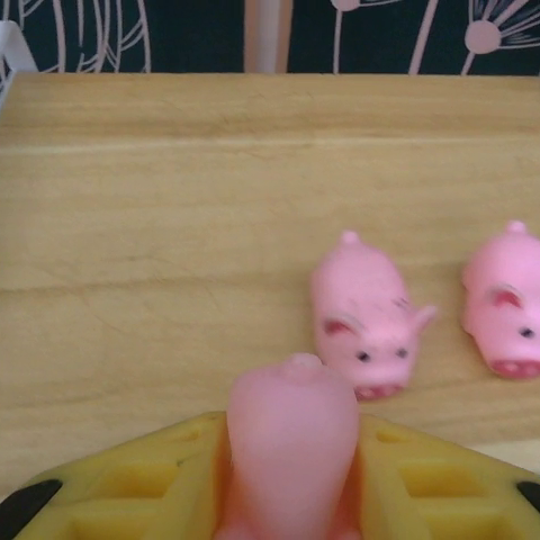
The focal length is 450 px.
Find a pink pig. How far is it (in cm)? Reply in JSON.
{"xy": [291, 439], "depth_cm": 7.7}
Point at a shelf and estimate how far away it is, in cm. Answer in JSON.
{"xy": [147, 225], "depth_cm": 16.9}
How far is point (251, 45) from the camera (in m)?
0.431
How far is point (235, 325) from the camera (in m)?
0.148
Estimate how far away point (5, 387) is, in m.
0.131
